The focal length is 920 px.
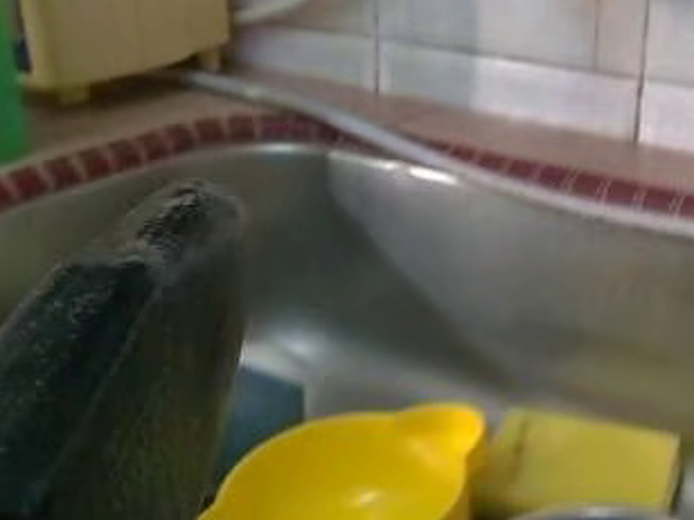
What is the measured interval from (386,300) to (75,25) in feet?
0.783

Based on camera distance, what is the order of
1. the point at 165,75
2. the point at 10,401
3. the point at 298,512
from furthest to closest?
the point at 165,75 → the point at 298,512 → the point at 10,401

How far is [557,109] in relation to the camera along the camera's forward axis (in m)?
0.521

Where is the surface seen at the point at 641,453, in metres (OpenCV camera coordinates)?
(0.145, 0.096, 0.444)

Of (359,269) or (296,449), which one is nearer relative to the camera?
(296,449)

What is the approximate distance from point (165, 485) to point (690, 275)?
367 millimetres

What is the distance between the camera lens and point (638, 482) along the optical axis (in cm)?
43.0

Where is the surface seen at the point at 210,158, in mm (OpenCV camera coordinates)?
(-78, -60, 537)

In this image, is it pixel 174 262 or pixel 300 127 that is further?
pixel 300 127

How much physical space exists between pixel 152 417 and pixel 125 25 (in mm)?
528

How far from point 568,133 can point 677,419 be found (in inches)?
6.78

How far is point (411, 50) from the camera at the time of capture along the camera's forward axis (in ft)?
1.888

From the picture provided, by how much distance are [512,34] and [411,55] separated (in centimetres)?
7.8

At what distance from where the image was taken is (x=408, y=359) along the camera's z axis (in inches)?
21.00

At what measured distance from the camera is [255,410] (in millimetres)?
452

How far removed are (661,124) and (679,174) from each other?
4.9 centimetres

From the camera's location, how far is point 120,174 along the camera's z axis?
0.509 m

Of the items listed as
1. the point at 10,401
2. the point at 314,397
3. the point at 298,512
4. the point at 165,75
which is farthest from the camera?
the point at 165,75

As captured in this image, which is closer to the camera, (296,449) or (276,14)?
(296,449)

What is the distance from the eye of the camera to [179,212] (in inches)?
3.59

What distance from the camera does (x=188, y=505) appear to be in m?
0.085

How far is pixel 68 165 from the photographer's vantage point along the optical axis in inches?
19.49

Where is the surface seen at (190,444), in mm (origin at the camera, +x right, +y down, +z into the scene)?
(-14, 16, 85)
